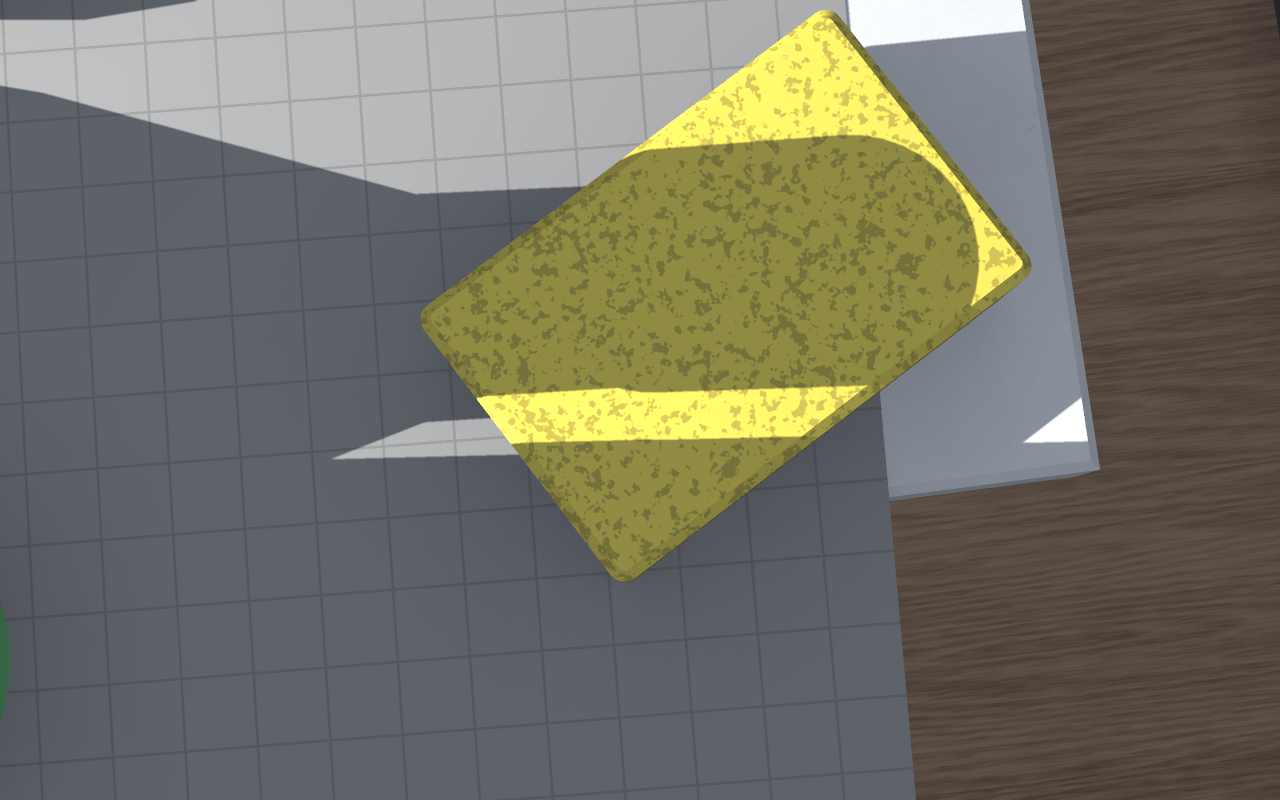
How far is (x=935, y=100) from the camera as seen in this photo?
1.383 feet

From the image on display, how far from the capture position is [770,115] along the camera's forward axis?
0.389 m

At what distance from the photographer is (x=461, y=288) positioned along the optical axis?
0.386 meters

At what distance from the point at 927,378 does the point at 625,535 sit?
75mm

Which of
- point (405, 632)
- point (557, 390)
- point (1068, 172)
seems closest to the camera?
point (557, 390)

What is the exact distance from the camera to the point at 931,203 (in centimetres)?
38.7

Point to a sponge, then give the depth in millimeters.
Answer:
[725, 295], 385 millimeters

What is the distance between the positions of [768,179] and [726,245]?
0.015m

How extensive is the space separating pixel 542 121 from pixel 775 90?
0.055 m

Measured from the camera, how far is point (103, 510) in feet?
1.356

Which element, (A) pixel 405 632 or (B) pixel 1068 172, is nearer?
(A) pixel 405 632

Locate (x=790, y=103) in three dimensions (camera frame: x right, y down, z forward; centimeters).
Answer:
(2.8, -5.5, 38.9)

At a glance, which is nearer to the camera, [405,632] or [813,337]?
[813,337]

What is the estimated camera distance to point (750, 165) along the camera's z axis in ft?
1.272

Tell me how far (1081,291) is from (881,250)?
721 millimetres

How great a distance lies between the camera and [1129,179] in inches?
42.84

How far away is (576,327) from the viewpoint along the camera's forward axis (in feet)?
1.263

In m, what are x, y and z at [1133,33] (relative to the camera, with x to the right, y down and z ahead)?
(0.257, -0.191, 1.095)
